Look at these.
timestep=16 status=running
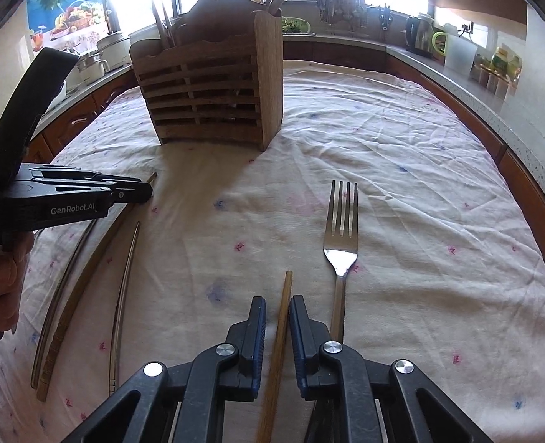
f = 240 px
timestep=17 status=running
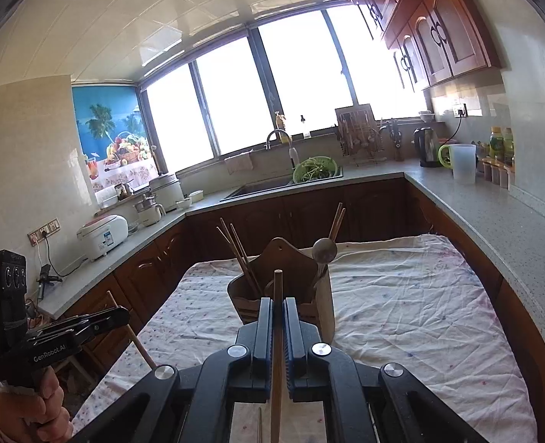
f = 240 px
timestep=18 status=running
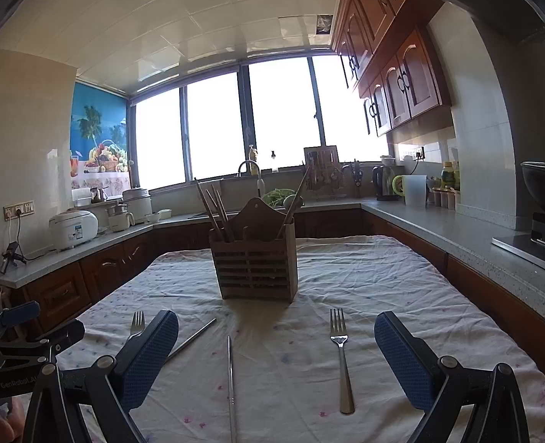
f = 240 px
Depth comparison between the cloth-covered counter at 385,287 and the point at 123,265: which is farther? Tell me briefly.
Probably the point at 123,265.
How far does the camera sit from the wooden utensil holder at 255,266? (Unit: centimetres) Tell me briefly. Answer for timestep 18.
Looks like 40.8 centimeters.
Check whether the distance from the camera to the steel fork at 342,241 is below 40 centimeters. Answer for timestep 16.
yes
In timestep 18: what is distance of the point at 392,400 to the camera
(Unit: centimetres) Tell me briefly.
About 15.6 centimeters.
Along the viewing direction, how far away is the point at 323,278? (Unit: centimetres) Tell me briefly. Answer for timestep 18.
Around 48.2 centimeters.
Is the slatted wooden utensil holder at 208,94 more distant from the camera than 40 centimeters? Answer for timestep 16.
no
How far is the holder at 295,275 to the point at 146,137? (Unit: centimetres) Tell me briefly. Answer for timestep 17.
roughly 244.9 centimeters
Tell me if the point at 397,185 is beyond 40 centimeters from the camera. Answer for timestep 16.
no
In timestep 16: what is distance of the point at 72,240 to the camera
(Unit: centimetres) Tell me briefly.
Estimated at 16.6 centimeters.
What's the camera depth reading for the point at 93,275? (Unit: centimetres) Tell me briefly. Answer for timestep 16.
Roughly 14.1 centimeters.
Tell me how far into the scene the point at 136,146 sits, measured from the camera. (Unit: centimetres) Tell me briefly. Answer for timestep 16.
26.3 centimeters, roughly.
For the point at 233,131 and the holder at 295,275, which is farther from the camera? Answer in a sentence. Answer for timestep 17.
The point at 233,131 is further.
